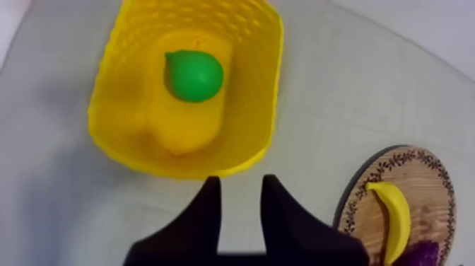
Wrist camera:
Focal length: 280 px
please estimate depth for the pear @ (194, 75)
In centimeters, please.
34.6 cm
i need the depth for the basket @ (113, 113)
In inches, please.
11.4 in
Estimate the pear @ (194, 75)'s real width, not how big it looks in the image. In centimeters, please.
7.3 cm
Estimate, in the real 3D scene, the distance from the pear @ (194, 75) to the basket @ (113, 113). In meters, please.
0.115 m
